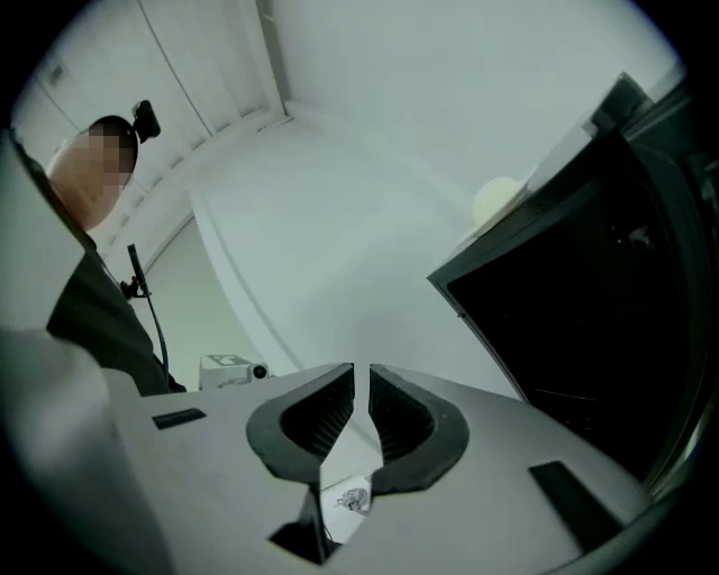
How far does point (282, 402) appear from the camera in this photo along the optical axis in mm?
56

